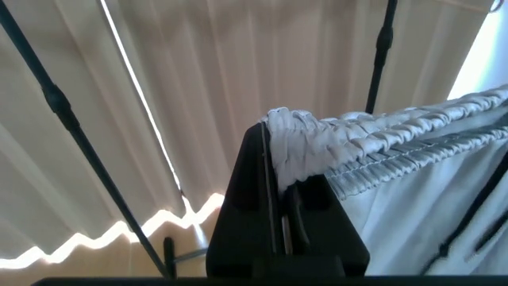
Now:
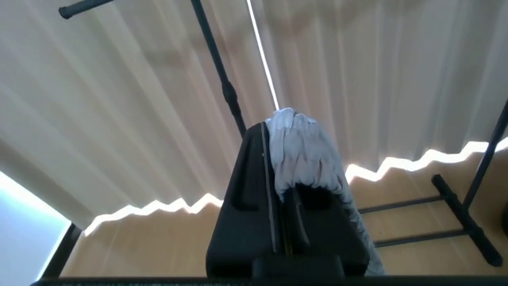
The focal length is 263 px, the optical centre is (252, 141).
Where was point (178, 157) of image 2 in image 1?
[22, 192]
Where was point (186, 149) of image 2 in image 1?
[32, 180]
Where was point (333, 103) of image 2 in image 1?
[218, 120]
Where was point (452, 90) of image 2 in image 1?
[327, 108]
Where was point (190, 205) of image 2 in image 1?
[46, 254]
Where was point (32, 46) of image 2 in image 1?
out of view
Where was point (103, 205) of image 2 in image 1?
out of view
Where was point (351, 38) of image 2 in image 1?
[228, 50]
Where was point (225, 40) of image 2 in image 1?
[75, 38]
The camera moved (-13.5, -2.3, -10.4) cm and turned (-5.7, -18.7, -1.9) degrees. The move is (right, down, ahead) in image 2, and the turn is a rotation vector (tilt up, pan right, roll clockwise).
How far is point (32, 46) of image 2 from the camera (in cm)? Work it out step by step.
Match in image 1: out of view, so can't triangulate
Estimated depth ≈ 91.6 cm
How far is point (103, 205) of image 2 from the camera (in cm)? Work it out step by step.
Match in image 1: out of view, so can't triangulate
Estimated depth ≈ 154.1 cm
